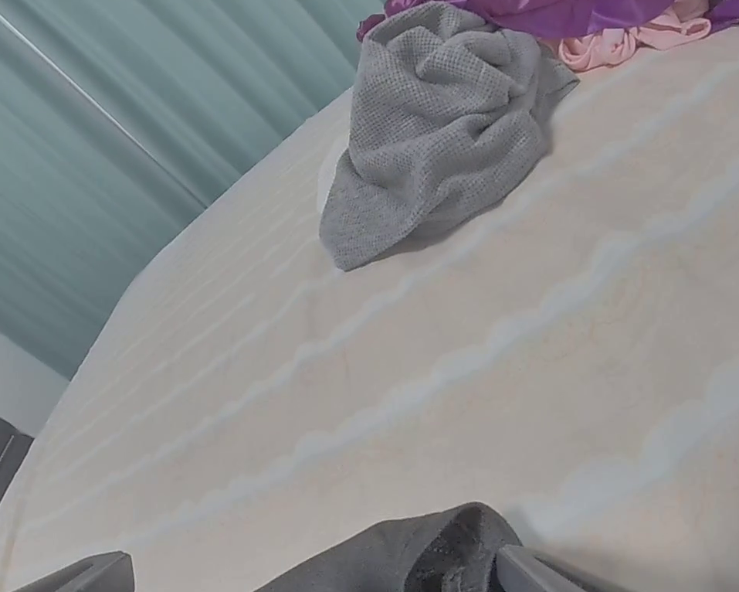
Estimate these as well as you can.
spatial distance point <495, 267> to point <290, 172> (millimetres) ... 578
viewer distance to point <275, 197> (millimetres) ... 648
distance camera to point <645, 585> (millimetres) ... 81
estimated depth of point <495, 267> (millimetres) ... 207
